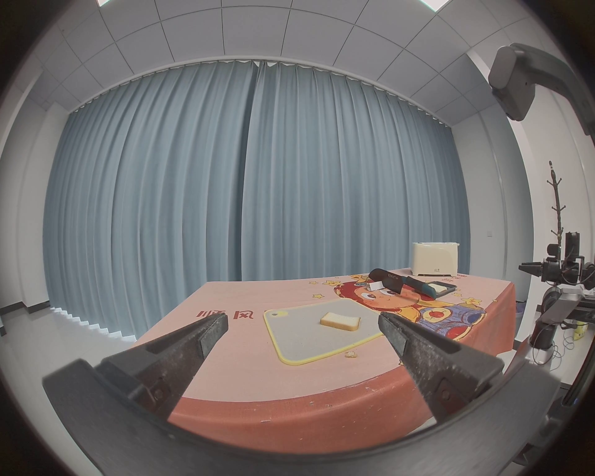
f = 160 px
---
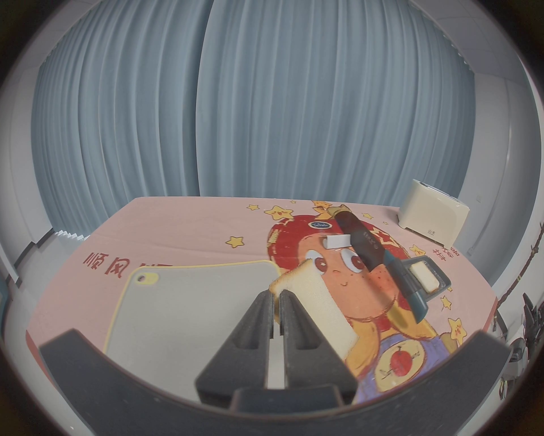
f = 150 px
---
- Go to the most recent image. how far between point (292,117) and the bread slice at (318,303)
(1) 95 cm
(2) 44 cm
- (1) 95 cm
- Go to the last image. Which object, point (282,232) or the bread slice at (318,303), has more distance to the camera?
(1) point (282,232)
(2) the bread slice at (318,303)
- (1) point (282,232)
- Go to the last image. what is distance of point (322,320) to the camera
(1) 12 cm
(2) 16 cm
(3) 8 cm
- (3) 8 cm
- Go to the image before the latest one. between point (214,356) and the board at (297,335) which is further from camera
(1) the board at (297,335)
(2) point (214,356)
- (1) the board at (297,335)
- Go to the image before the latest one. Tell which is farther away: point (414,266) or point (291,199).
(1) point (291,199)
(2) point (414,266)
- (1) point (291,199)
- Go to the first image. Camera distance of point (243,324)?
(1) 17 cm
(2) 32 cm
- (2) 32 cm
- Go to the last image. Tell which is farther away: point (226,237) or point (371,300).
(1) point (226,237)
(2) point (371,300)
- (1) point (226,237)
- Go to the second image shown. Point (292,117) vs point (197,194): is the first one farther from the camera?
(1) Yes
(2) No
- (2) No
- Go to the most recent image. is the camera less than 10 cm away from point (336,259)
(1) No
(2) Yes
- (1) No
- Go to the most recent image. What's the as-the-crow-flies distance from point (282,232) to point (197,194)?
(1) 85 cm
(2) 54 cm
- (1) 85 cm
